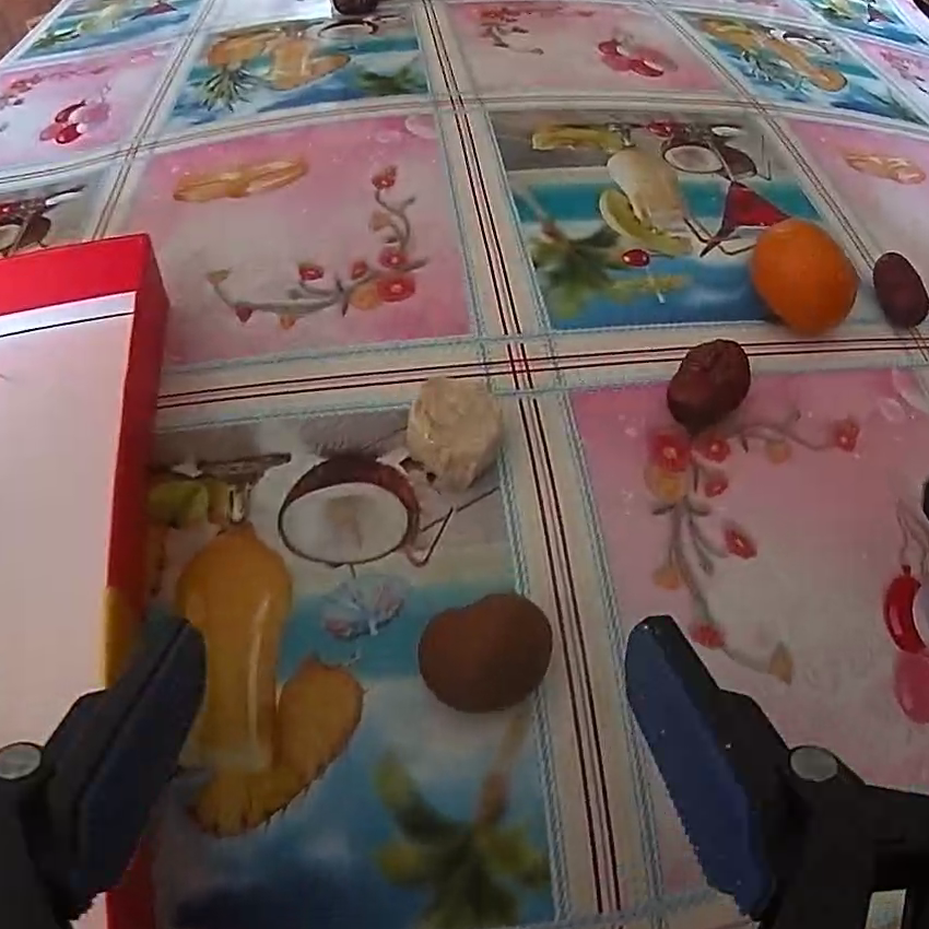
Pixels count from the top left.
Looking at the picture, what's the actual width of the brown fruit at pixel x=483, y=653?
Approx. 2.7 cm
